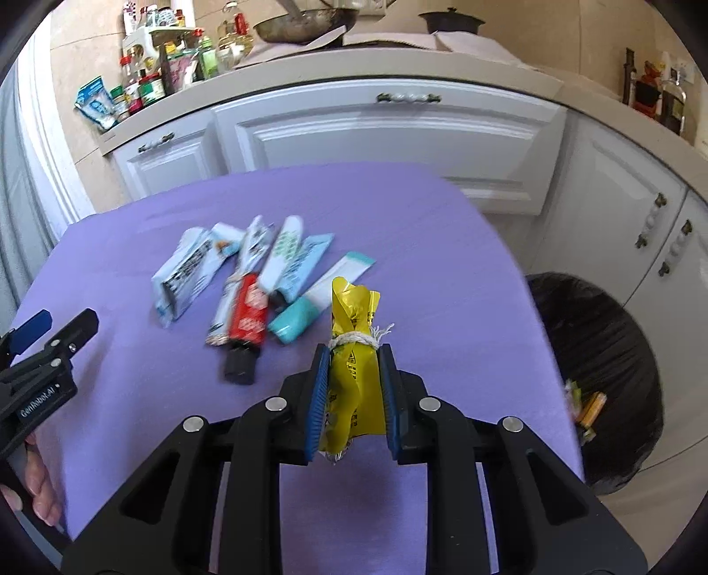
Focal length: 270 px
What's nearer the camera in this picture, the spot at pixel x=543, y=250 or the spot at pixel x=290, y=251?
The spot at pixel x=290, y=251.

What's nearer the camera in this picture, the spot at pixel x=572, y=328 or the spot at pixel x=409, y=134?
The spot at pixel x=572, y=328.

What's nearer the camera in this picture, the spot at pixel x=259, y=427 or the spot at pixel x=540, y=128?
The spot at pixel x=259, y=427.

How far away from the viewer does the spot at pixel x=287, y=242 sit?
Roughly 20.4 cm.

I need the actual distance from the spot at pixel x=543, y=250 to the spot at pixel x=409, y=134, not the on-screen one.
Roughly 50.2 cm.

In three-dimensional space, how far apart are the spot at pixel x=572, y=328 and the spot at pixel x=290, y=251?
Roughly 38.6 cm.

